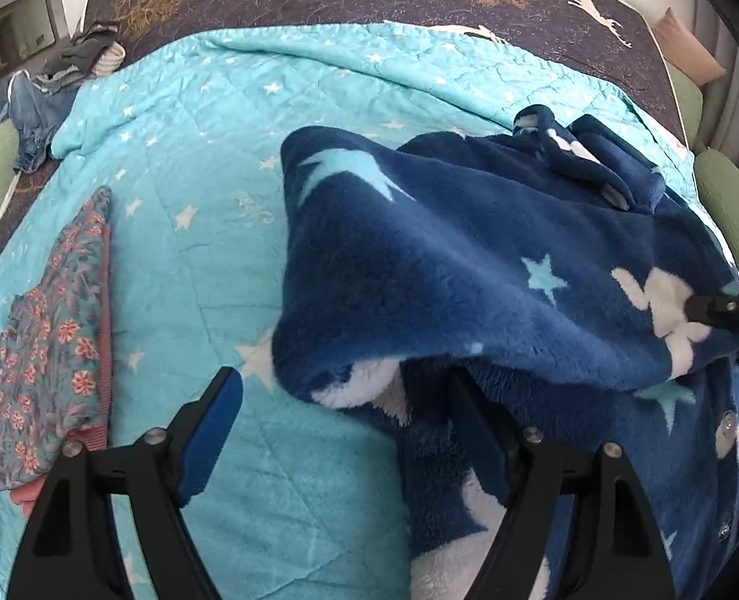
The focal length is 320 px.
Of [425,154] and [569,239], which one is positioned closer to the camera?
[569,239]

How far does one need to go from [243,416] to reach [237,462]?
0.02 meters

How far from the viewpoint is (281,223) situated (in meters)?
0.18

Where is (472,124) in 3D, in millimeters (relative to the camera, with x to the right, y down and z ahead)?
(152, -247, 383)

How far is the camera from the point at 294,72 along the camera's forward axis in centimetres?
41.4

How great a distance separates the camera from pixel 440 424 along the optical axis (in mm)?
100

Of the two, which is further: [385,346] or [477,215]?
[477,215]

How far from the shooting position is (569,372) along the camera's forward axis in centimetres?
8.1

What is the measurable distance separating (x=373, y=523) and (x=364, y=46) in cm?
61.1

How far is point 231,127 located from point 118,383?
389mm

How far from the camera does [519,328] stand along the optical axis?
0.259 ft

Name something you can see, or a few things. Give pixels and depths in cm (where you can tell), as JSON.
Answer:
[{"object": "floral garment", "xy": [53, 337]}, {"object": "quilt", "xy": [200, 172], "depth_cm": 24.9}]

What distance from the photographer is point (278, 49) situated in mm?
421

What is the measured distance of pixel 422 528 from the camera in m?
0.09

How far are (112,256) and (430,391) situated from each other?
0.29 metres

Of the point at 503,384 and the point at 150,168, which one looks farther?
the point at 150,168

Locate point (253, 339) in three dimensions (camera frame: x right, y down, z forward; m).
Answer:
(-0.055, 0.019, 0.140)

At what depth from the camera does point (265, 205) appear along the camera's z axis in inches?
7.68
